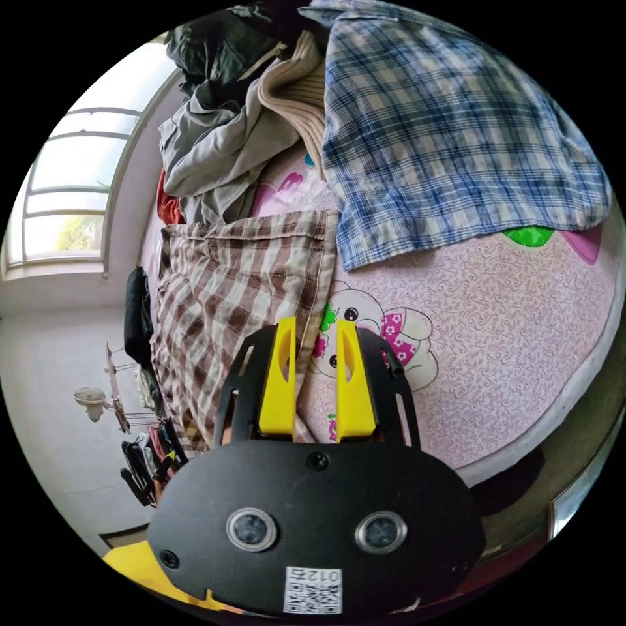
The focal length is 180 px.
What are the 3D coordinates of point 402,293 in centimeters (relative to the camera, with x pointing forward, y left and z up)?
(14.5, -7.7, 2.1)

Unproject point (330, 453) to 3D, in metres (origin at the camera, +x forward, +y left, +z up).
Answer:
(0.045, -0.005, -0.040)

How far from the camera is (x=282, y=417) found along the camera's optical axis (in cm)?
6.2

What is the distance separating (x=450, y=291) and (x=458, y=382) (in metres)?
0.078

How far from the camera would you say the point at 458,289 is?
4.65 inches

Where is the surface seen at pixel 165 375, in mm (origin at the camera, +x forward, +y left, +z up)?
(421, 437, -169)

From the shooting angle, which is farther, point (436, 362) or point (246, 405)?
point (436, 362)

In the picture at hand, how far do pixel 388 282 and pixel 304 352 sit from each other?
0.109 m

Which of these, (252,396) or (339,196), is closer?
(252,396)

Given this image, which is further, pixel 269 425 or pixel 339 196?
pixel 339 196

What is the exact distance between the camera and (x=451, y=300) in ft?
0.402

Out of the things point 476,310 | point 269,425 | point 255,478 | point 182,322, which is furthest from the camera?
point 182,322

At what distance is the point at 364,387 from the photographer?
73mm

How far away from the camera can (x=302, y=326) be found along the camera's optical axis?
190 mm

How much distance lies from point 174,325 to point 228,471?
0.332 metres

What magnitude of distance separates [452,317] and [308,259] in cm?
14.8

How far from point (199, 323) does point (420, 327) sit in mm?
313

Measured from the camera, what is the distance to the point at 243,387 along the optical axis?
0.072m

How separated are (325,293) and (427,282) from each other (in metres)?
0.097

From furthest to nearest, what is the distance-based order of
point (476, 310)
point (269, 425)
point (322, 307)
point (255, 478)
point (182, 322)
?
point (182, 322) → point (322, 307) → point (476, 310) → point (269, 425) → point (255, 478)

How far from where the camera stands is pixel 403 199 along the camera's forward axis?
0.127 meters

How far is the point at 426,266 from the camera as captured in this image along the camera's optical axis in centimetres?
13.1

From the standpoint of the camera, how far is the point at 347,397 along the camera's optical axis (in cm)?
6.9
